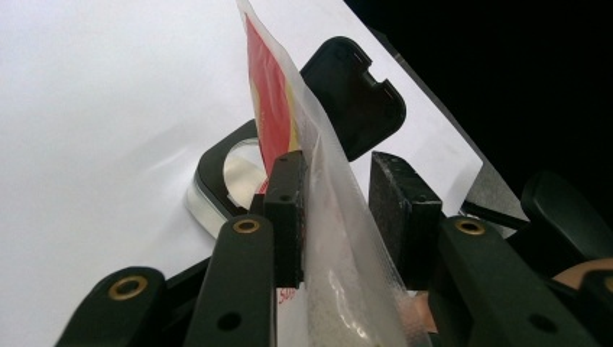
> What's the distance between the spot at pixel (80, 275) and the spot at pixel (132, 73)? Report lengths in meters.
That's roughly 0.17 m.
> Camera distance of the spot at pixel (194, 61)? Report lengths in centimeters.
I'd say 31 cm.
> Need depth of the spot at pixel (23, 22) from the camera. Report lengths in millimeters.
Its depth is about 256 mm.
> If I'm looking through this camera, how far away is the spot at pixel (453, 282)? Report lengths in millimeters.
It's about 70 mm away.
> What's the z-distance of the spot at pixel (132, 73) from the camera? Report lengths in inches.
Looks like 11 in.
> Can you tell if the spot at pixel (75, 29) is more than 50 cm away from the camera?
No
